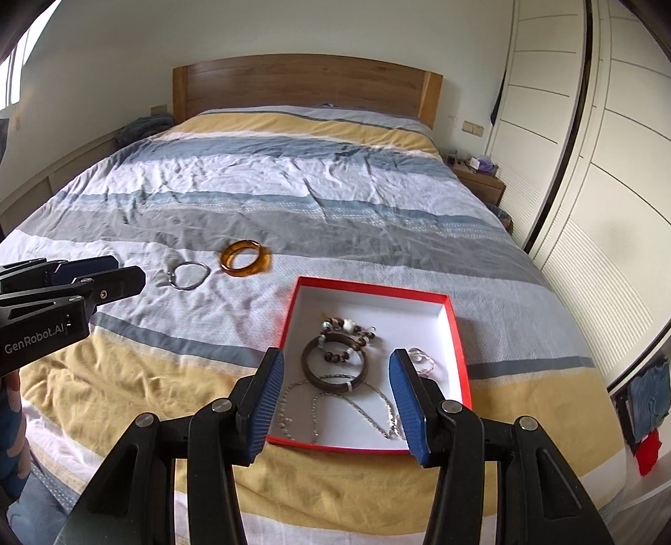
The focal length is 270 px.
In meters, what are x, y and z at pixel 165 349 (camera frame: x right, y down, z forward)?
(-0.212, 0.092, 0.276)

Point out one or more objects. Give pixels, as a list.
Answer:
- dark bangle (336,366)
- beaded bracelet (350,328)

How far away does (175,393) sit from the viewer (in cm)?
23.4

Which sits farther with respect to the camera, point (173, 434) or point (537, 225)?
point (537, 225)

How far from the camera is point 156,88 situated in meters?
1.353

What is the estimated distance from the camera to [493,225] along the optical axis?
0.660 metres

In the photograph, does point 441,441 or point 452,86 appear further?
point 452,86

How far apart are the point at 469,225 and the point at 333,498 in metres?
0.640

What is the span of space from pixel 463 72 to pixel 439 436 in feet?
6.823

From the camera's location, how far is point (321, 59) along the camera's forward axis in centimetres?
131.0

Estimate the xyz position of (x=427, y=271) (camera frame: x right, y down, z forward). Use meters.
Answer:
(0.154, -0.002, 0.431)

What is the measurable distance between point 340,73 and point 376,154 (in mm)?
846

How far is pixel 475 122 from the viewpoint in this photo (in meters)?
1.544

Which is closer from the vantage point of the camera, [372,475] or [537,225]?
[372,475]

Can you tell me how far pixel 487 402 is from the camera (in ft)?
0.845

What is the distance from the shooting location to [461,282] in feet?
1.388

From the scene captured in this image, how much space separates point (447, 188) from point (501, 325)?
59.9 cm

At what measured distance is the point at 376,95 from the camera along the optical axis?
4.748 feet
